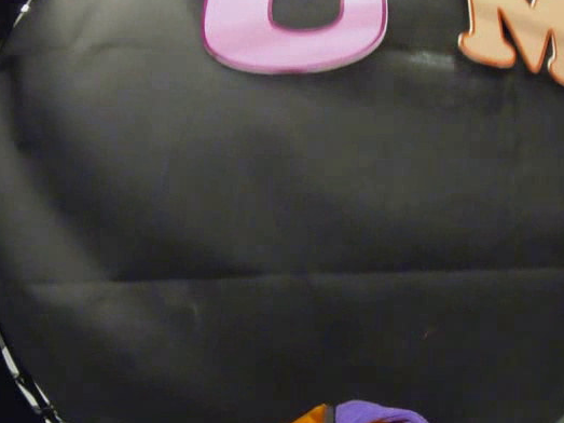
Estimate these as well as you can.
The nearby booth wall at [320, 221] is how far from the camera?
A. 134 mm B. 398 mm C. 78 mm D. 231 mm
B.
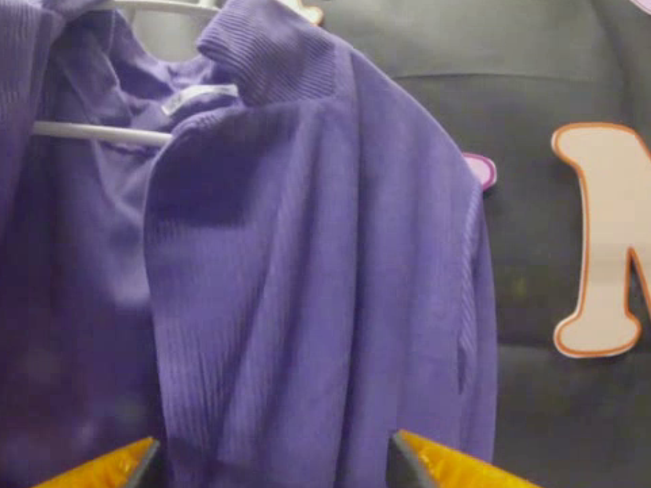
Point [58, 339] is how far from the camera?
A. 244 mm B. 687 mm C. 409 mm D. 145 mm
D.
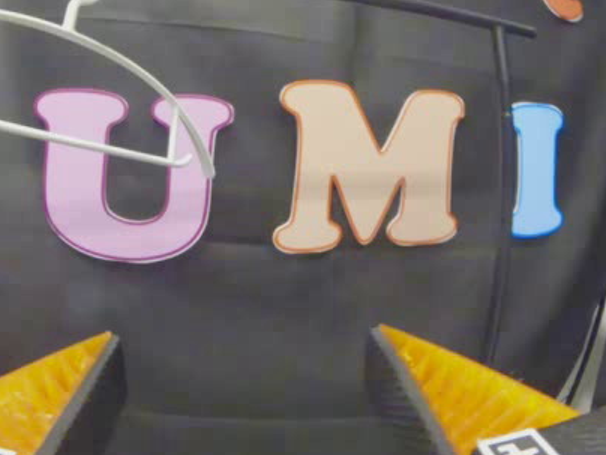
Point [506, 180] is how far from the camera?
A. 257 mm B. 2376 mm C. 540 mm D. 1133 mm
C.
